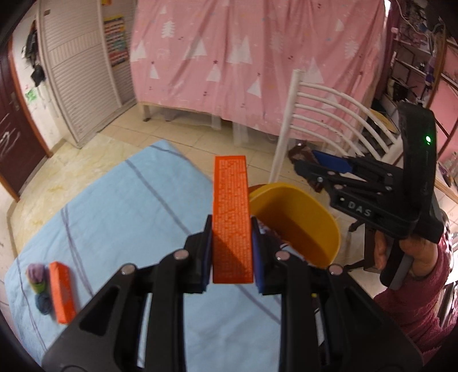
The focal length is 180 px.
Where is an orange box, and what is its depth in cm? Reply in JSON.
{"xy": [232, 252], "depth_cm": 9.5}
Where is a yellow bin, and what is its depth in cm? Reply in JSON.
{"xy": [302, 222], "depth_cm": 42.8}
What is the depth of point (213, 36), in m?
0.944
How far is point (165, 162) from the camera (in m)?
0.279
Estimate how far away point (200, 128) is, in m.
1.603
